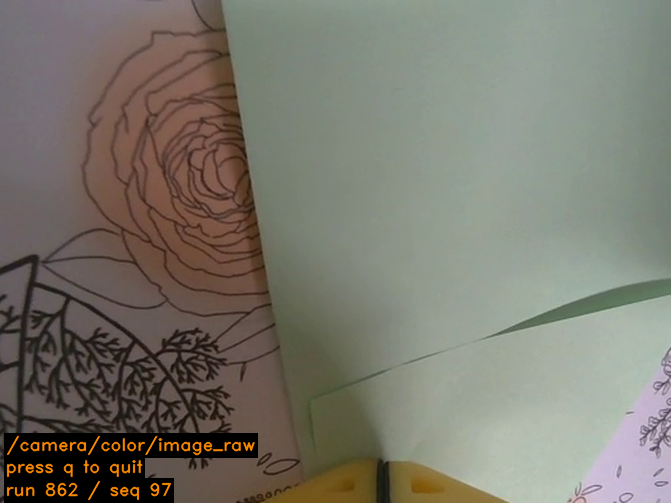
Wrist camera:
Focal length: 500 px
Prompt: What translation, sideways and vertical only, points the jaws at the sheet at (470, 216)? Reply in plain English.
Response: Correction is 1.6 cm right and 4.7 cm up.

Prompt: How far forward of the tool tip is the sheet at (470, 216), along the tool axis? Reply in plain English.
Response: 2.1 cm or so.

